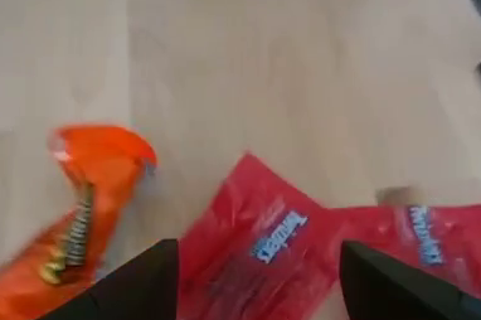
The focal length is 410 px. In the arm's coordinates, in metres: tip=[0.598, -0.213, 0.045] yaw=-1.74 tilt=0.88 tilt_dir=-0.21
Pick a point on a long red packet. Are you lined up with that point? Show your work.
Long red packet: pixel (239, 289)
Going straight down, the gripper lands at: (255, 293)
Gap right in the picture ≈ -0.005 m
Gap up in the picture ≈ 0.001 m
Picture right, in the arm's axes = (cos(yaw), sin(yaw)) = (cos(-1.74), sin(-1.74)) = (-0.168, -0.986)
Picture up, in the arm's axes = (-sin(yaw), cos(yaw)) = (0.986, -0.168)
Move = gap right · picture right + gap up · picture up = -0.005 · (-0.168, -0.986) + 0.001 · (0.986, -0.168) = (0.002, 0.005) m
Target = tip + move = (0.598, -0.213) + (0.002, 0.005) = (0.600, -0.208) m
Distance to move = √(0.002² + 0.005²) = 0.005 m
Lined up (within 0.02 m)? 0.005 < 0.02, so yes
